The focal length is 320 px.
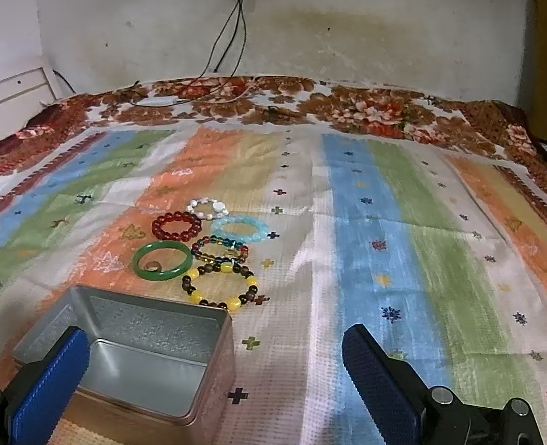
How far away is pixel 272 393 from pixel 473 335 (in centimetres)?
22.5

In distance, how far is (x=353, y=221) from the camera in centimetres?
44.9

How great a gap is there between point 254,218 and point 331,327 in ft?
0.675

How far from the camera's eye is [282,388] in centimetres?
22.6

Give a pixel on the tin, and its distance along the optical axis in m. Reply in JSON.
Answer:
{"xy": [139, 367], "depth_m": 0.232}

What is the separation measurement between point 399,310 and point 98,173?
595 millimetres

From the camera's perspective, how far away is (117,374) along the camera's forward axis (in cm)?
22.2

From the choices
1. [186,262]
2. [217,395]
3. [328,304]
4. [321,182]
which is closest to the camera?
[217,395]

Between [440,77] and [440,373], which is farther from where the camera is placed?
[440,77]

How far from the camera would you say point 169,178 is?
555mm

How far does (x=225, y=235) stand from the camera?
1.349 ft

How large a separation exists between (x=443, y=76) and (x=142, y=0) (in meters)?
1.179

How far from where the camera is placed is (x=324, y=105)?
957mm

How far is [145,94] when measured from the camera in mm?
1074

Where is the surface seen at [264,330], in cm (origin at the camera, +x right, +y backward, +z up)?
(-0.7, -28.2, -9.9)

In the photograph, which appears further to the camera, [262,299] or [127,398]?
[262,299]

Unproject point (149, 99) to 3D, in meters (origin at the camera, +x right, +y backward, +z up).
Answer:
(-0.436, -1.039, 0.460)

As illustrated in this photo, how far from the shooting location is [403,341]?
0.276 metres
